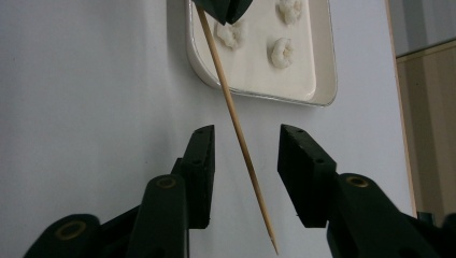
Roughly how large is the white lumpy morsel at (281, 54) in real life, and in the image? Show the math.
Actual span ~ 2.3 cm
Opposite edges: (280, 68), (283, 38)
Apparent span = sqrt((283 - 280)**2 + (68 - 38)**2) = 30 px
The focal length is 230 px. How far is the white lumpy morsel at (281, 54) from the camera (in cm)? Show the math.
Depth = focal length * actual span / apparent span = 230 * 2.3 / 30 = 17.6 cm
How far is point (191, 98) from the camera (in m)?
0.138
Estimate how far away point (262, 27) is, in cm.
18.2
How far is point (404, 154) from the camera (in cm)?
35.8
